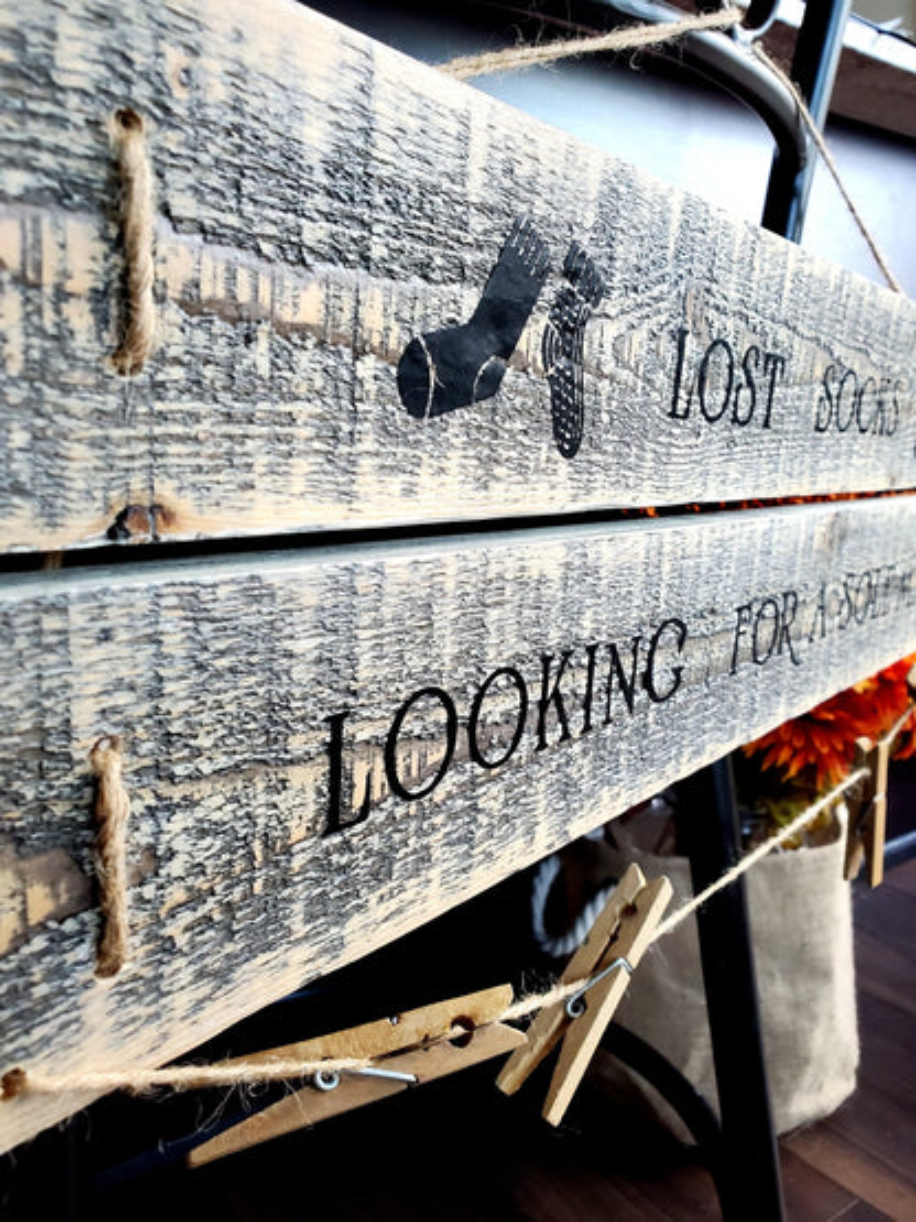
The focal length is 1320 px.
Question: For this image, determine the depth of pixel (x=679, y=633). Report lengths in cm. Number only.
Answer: 33.1

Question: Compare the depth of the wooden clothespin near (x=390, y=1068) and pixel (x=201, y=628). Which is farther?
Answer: wooden clothespin near (x=390, y=1068)

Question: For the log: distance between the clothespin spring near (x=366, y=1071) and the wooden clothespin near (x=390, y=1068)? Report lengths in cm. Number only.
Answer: 0.7

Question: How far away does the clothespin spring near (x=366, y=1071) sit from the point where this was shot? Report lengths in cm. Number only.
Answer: 27.8

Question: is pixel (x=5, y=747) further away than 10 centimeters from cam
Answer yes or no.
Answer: yes

